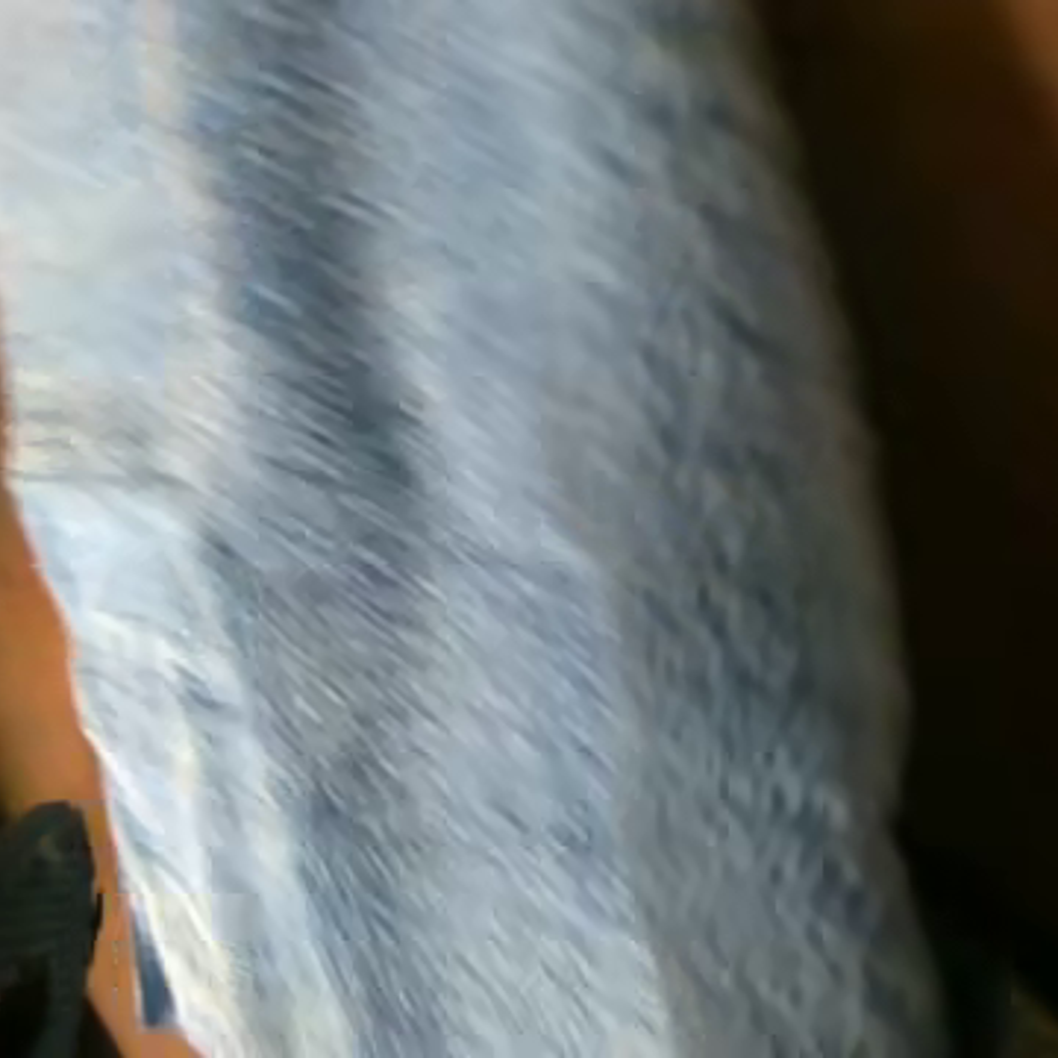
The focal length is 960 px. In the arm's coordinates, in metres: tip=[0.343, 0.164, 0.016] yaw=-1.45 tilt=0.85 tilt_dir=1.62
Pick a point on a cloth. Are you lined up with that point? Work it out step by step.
Cloth: at (442, 456)
Spot straight below the gripper: (634, 753)
Gap right in the image ≈ -0.032 m
Gap up in the image ≈ 0.030 m
Image right, in the arm's axes = (cos(yaw), sin(yaw)) = (cos(-1.45), sin(-1.45)) = (0.121, -0.993)
Image up, in the arm's axes = (-sin(yaw), cos(yaw)) = (0.993, 0.121)
Move = gap right × image right + gap up × image up = -0.032 × (0.121, -0.993) + 0.030 × (0.993, 0.121) = (0.026, 0.035) m
Target = tip + move = (0.343, 0.164) + (0.026, 0.035) = (0.369, 0.199) m
Length of the move = √(0.026² + 0.035²) = 0.044 m
Lined up (within 0.02 m)? 0.044 ≥ 0.02, so no
